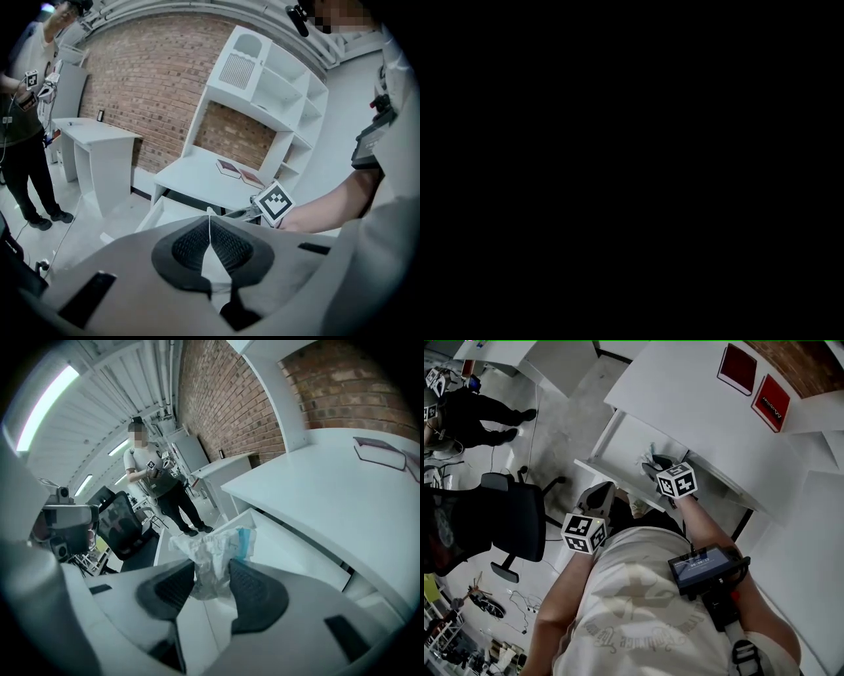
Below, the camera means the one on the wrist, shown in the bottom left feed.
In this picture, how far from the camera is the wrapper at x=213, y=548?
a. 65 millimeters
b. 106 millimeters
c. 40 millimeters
b.
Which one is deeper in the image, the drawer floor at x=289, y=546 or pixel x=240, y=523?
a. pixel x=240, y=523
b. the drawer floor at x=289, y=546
a.
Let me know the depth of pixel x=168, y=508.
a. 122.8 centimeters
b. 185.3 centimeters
a.
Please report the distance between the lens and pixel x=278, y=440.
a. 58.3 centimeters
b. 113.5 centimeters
a.
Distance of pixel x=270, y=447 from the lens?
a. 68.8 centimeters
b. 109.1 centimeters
a.
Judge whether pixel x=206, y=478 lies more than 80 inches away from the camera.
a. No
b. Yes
a.
